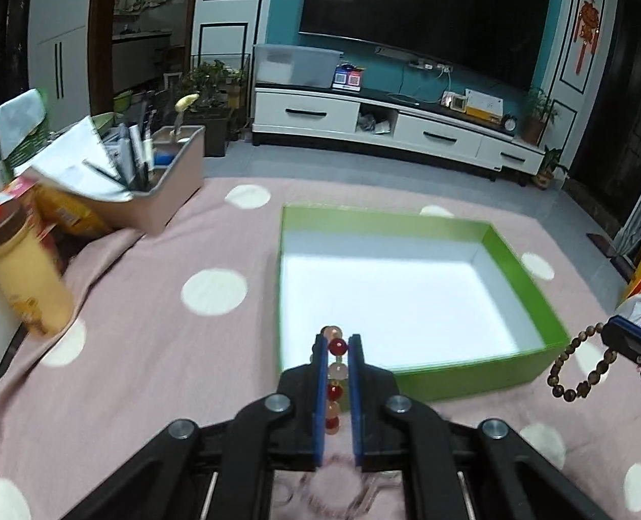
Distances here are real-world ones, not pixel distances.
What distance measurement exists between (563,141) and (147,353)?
3040 millimetres

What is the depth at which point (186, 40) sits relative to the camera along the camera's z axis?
1.532 m

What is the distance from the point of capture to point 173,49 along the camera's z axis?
2.705 m

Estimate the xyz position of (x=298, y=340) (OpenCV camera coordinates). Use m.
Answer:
(-0.021, 0.076, 0.289)

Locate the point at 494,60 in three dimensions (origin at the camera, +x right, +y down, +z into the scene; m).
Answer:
(1.179, -1.395, 1.578)

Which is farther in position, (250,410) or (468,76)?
(468,76)

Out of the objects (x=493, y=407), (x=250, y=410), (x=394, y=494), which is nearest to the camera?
(x=250, y=410)

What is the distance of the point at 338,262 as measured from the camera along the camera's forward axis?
0.384 m

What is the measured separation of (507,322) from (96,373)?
454 mm

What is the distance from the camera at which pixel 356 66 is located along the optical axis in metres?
1.740

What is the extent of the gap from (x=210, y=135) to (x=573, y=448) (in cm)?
183.2

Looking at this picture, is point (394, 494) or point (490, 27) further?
point (490, 27)

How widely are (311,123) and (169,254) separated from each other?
1563 mm

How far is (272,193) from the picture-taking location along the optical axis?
49.9 cm

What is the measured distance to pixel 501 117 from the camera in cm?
183.9

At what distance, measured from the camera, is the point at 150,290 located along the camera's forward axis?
1.023 ft

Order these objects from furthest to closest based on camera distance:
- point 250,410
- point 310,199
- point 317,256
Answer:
point 310,199 → point 317,256 → point 250,410

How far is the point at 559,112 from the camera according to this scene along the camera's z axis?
1.789 m

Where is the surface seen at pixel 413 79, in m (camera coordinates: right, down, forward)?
(0.614, -1.229, 1.785)

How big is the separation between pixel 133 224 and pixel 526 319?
1.657ft

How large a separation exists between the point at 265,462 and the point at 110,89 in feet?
9.610

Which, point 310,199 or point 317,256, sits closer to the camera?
point 317,256

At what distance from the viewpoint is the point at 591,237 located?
1591mm
